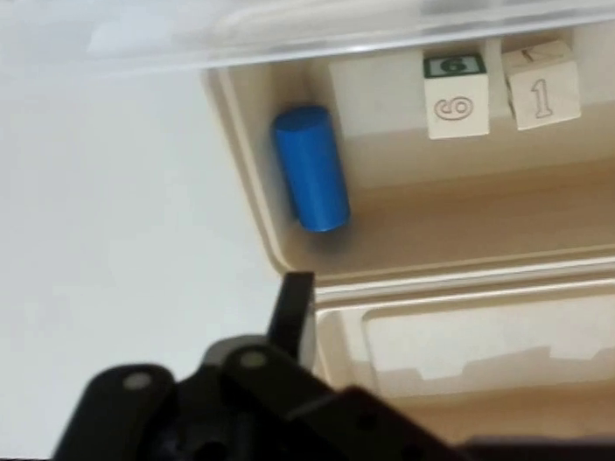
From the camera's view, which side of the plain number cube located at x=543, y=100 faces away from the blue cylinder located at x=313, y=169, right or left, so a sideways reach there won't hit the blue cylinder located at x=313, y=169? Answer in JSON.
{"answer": "right"}
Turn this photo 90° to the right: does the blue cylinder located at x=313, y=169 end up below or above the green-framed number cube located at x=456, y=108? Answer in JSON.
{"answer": "above"}
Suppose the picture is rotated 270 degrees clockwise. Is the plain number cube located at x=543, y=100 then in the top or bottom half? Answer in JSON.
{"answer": "top"}
